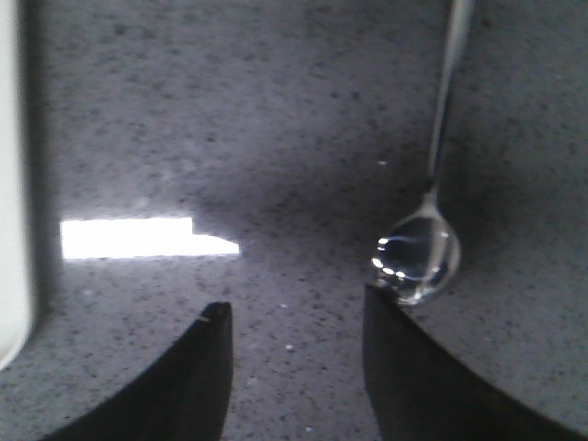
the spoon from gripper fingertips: 10.0 cm.
